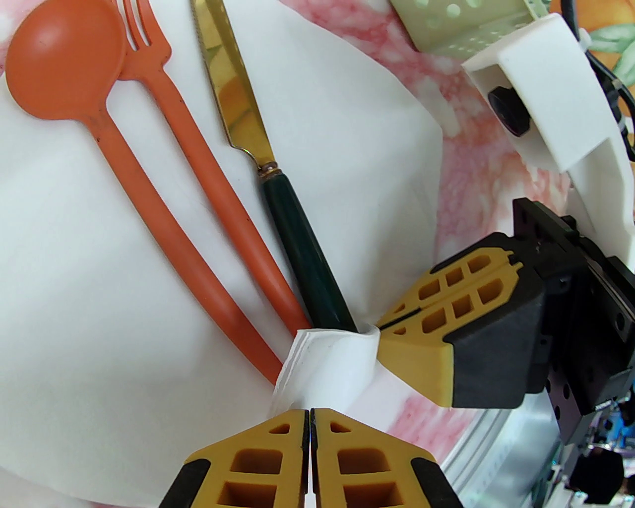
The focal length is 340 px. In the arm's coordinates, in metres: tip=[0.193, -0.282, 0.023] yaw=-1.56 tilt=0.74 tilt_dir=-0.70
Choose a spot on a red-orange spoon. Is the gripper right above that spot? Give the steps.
Red-orange spoon: pixel (65, 60)
Going straight down, the gripper lands at: (263, 392)
Offset right in the picture ~ -0.076 m
Offset up in the picture ~ 0.102 m
Picture right, in the arm's axes = (cos(yaw), sin(yaw)) = (cos(-1.56), sin(-1.56)) = (0.011, -1.000)
Picture up, in the arm's axes = (-sin(yaw), cos(yaw)) = (1.000, 0.011)
Move = offset right * picture right + offset up * picture up = -0.076 * (0.011, -1.000) + 0.102 * (1.000, 0.011) = (0.101, 0.077) m
Goal = tip + move = (0.193, -0.282) + (0.101, 0.077) = (0.294, -0.205) m
Length of the move = sqrt(0.101**2 + 0.077**2) = 0.127 m
Lined up (within 0.02 m)? 0.127 >= 0.02, so no
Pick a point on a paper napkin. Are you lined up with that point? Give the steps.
Paper napkin: pixel (75, 298)
Going straight down, the gripper lands at: (263, 392)
Offset right in the picture ~ -0.061 m
Offset up in the picture ~ 0.033 m
Picture right, in the arm's axes = (cos(yaw), sin(yaw)) = (cos(-1.56), sin(-1.56)) = (0.011, -1.000)
Picture up, in the arm's axes = (-sin(yaw), cos(yaw)) = (1.000, 0.011)
Move = offset right * picture right + offset up * picture up = -0.061 * (0.011, -1.000) + 0.033 * (1.000, 0.011) = (0.032, 0.061) m
Goal = tip + move = (0.193, -0.282) + (0.032, 0.061) = (0.225, -0.221) m
Length of the move = sqrt(0.032**2 + 0.061**2) = 0.069 m
Lined up (within 0.02 m)? 0.069 >= 0.02, so no
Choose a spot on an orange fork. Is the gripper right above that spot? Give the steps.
Orange fork: pixel (198, 149)
Going straight down, the gripper lands at: (263, 392)
Offset right in the picture ~ -0.026 m
Offset up in the picture ~ 0.077 m
Picture right, in the arm's axes = (cos(yaw), sin(yaw)) = (cos(-1.56), sin(-1.56)) = (0.011, -1.000)
Picture up, in the arm's axes = (-sin(yaw), cos(yaw)) = (1.000, 0.011)
Move = offset right * picture right + offset up * picture up = -0.026 * (0.011, -1.000) + 0.077 * (1.000, 0.011) = (0.077, 0.027) m
Goal = tip + move = (0.193, -0.282) + (0.077, 0.027) = (0.270, -0.255) m
Length of the move = sqrt(0.077**2 + 0.027**2) = 0.082 m
Lined up (within 0.02 m)? 0.082 >= 0.02, so no
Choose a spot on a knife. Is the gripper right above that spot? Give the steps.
Knife: pixel (297, 238)
Going straight down, the gripper lands at: (263, 392)
Offset right in the picture ~ 0.008 m
Offset up in the picture ~ 0.053 m
Picture right, in the arm's axes = (cos(yaw), sin(yaw)) = (cos(-1.56), sin(-1.56)) = (0.011, -1.000)
Picture up, in the arm's axes = (-sin(yaw), cos(yaw)) = (1.000, 0.011)
Move = offset right * picture right + offset up * picture up = 0.008 * (0.011, -1.000) + 0.053 * (1.000, 0.011) = (0.053, -0.007) m
Goal = tip + move = (0.193, -0.282) + (0.053, -0.007) = (0.246, -0.289) m
Length of the move = sqrt(0.053**2 + (-0.007)**2) = 0.053 m
Lined up (within 0.02 m)? 0.053 >= 0.02, so no
